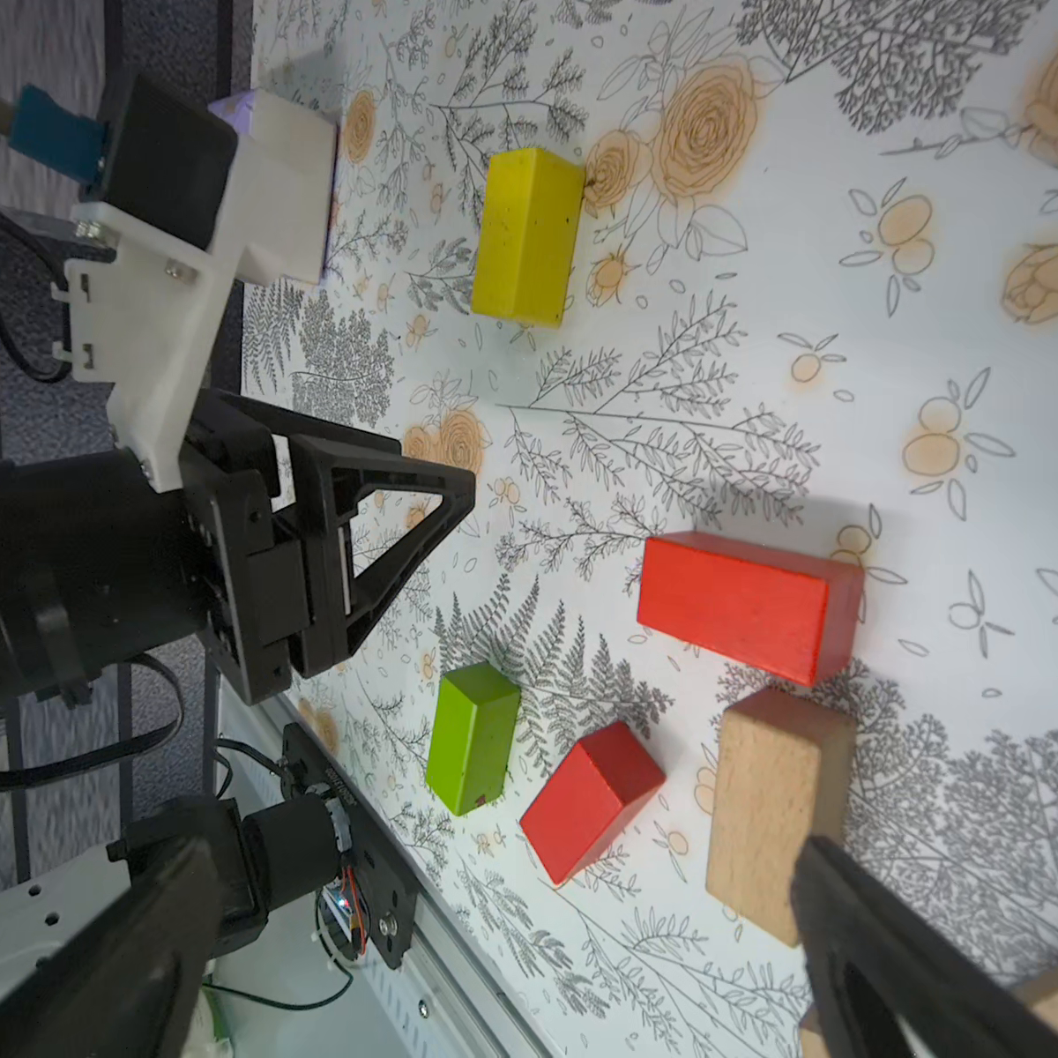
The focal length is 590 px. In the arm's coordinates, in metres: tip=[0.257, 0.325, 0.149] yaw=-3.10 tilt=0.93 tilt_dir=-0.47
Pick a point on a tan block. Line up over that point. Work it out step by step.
Tan block: pixel (784, 747)
Going straight down, the gripper lands at: (838, 689)
Gap right in the picture ≈ -0.003 m
Gap up in the picture ≈ -0.011 m
Picture right, in the arm's axes = (cos(yaw), sin(yaw)) = (cos(-3.10), sin(-3.10)) = (-0.999, -0.042)
Picture up, in the arm's axes = (-sin(yaw), cos(yaw)) = (0.042, -0.999)
Move = gap right × picture right + gap up × picture up = -0.003 × (-0.999, -0.042) + (-0.011) × (0.042, -0.999) = (0.003, 0.011) m
Goal = tip + move = (0.257, 0.325) + (0.003, 0.011) = (0.260, 0.336) m
Distance to move = √(0.003² + 0.011²) = 0.011 m
Already lined up (within 0.02 m)? 0.011 < 0.02, so yes
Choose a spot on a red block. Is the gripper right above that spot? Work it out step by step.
Red block: pixel (761, 604)
Going straight down, the gripper lands at: (838, 689)
Gap right in the picture ≈ -0.011 m
Gap up in the picture ≈ 0.027 m
Picture right, in the arm's axes = (cos(yaw), sin(yaw)) = (cos(-3.10), sin(-3.10)) = (-0.999, -0.042)
Picture up, in the arm's axes = (-sin(yaw), cos(yaw)) = (0.042, -0.999)
Move = gap right × picture right + gap up × picture up = -0.011 × (-0.999, -0.042) + 0.027 × (0.042, -0.999) = (0.012, -0.027) m
Goal = tip + move = (0.257, 0.325) + (0.012, -0.027) = (0.269, 0.298) m
Distance to move = √(0.012² + (-0.027)²) = 0.030 m
Lined up (within 0.02 m)? 0.030 ≥ 0.02, so no
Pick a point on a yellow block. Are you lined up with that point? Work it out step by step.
Yellow block: pixel (531, 214)
Going straight down, the gripper lands at: (838, 689)
Gap right in the picture ≈ -0.106 m
Gap up in the picture ≈ 0.161 m
Picture right, in the arm's axes = (cos(yaw), sin(yaw)) = (cos(-3.10), sin(-3.10)) = (-0.999, -0.042)
Picture up, in the arm's axes = (-sin(yaw), cos(yaw)) = (0.042, -0.999)
Move = gap right × picture right + gap up × picture up = -0.106 × (-0.999, -0.042) + 0.161 × (0.042, -0.999) = (0.113, -0.156) m
Goal = tip + move = (0.257, 0.325) + (0.113, -0.156) = (0.370, 0.169) m
Distance to move = √(0.113² + (-0.156)²) = 0.193 m
Lined up (within 0.02 m)? 0.193 ≥ 0.02, so no
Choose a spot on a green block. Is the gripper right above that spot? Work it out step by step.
Green block: pixel (479, 696)
Going straight down, the gripper lands at: (838, 689)
Gap right in the picture ≈ -0.149 m
Gap up in the picture ≈ -0.034 m
Picture right, in the arm's axes = (cos(yaw), sin(yaw)) = (cos(-3.10), sin(-3.10)) = (-0.999, -0.042)
Picture up, in the arm's axes = (-sin(yaw), cos(yaw)) = (0.042, -0.999)
Move = gap right × picture right + gap up × picture up = -0.149 × (-0.999, -0.042) + (-0.034) × (0.042, -0.999) = (0.147, 0.040) m
Goal = tip + move = (0.257, 0.325) + (0.147, 0.040) = (0.404, 0.365) m
Distance to move = √(0.147² + 0.040²) = 0.152 m
Lined up (within 0.02 m)? 0.152 ≥ 0.02, so no
